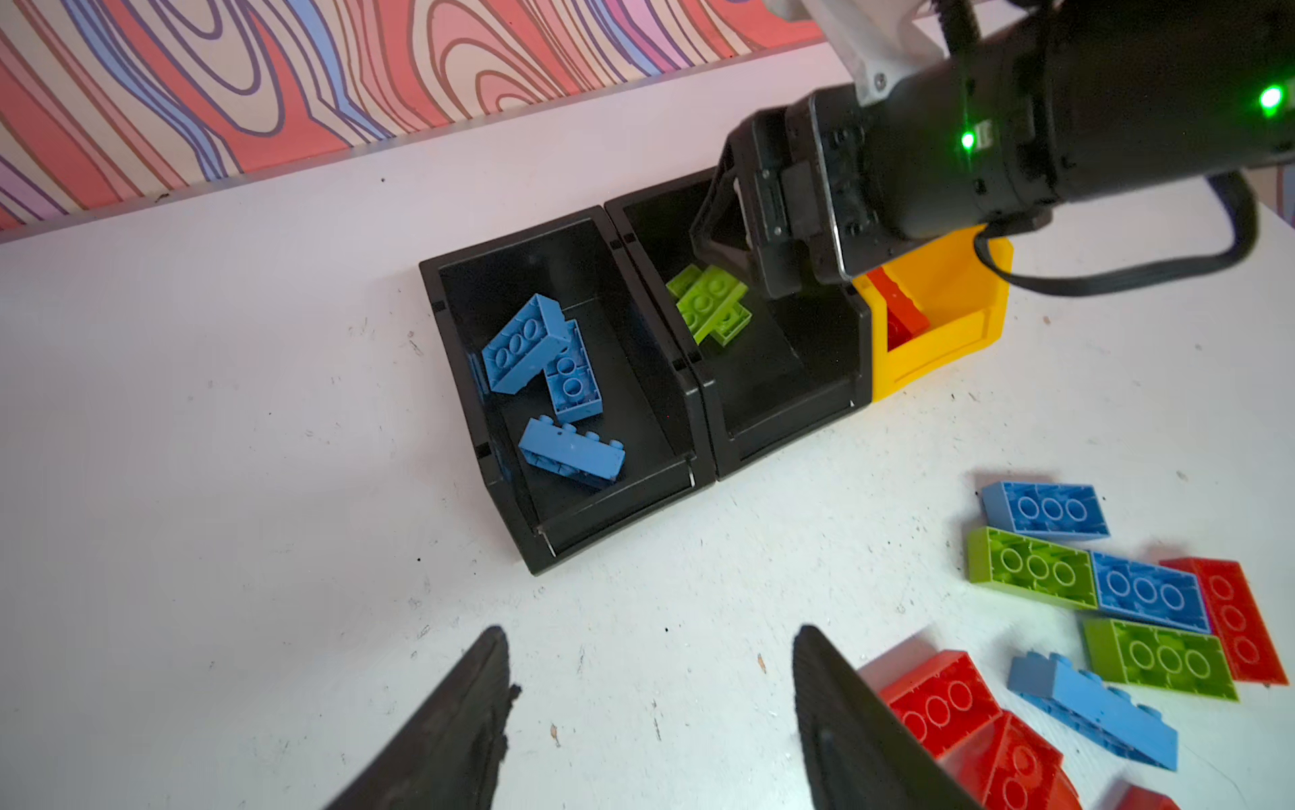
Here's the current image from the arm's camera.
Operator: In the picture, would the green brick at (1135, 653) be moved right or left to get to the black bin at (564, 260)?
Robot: Left
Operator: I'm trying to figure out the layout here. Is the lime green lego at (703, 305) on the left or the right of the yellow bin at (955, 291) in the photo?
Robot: Left
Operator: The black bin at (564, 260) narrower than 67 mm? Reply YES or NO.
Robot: NO
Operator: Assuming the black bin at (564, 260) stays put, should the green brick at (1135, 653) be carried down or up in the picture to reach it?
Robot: Up
